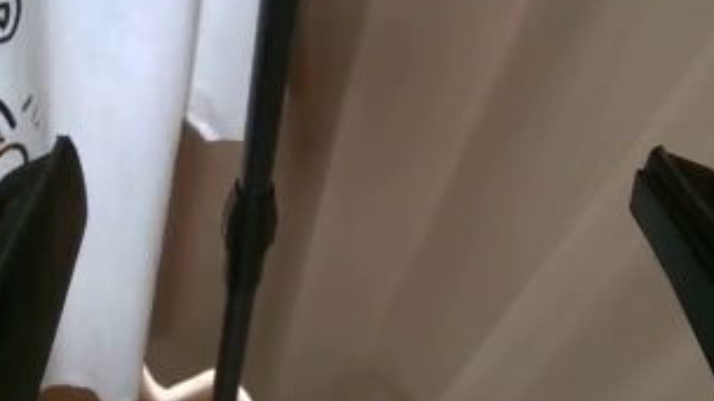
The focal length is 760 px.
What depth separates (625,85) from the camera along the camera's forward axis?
0.623 metres

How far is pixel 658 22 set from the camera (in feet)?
1.887

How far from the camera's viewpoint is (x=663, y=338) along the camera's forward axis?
2.636 feet

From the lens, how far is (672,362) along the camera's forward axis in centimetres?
81.9

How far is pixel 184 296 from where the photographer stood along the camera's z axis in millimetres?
1071
